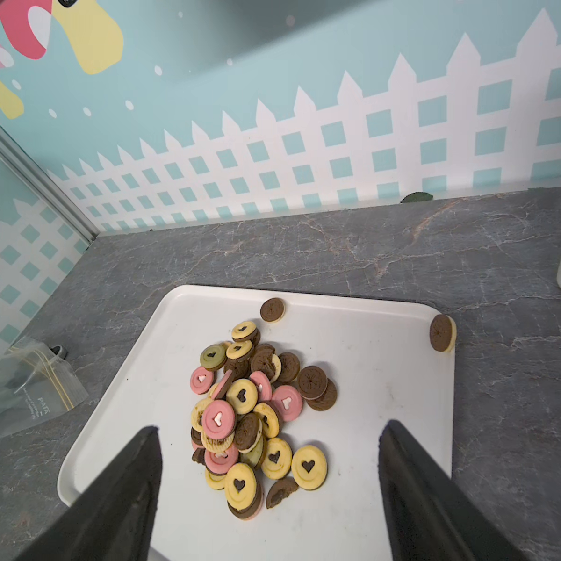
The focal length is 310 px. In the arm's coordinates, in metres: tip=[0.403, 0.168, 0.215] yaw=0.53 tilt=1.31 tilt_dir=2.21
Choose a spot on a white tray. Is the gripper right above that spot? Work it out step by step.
White tray: at (362, 337)
Spot straight below the gripper: (374, 558)
Error right in the picture ≈ 0.028 m, after correcting for the viewing angle (in raw pixels, the point is left of the landing spot)
Error up in the picture ≈ 0.162 m
Picture right, in the arm's axes = (cos(yaw), sin(yaw)) = (cos(0.53), sin(0.53)) = (0.863, 0.506)
Picture up, in the arm's axes = (-sin(yaw), cos(yaw)) = (-0.506, 0.863)
Move = error right × picture right + error up × picture up = 0.028 × (0.863, 0.506) + 0.162 × (-0.506, 0.863) = (-0.058, 0.154) m
Goal = tip + move = (0.403, 0.168) + (-0.058, 0.154) = (0.345, 0.322) m
Distance to move = √((-0.058)² + 0.154²) = 0.165 m
Lined up (within 0.02 m)? 0.165 ≥ 0.02, so no
